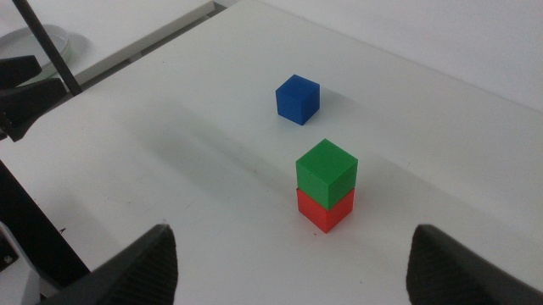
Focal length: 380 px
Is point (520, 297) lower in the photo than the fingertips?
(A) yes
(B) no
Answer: (A)
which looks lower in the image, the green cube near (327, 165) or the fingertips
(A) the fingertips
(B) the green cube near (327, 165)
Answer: (A)
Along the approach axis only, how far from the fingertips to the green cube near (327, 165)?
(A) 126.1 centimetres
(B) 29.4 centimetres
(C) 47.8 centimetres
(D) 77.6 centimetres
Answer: (B)
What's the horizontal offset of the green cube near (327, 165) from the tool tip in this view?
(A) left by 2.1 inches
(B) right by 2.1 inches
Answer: (B)
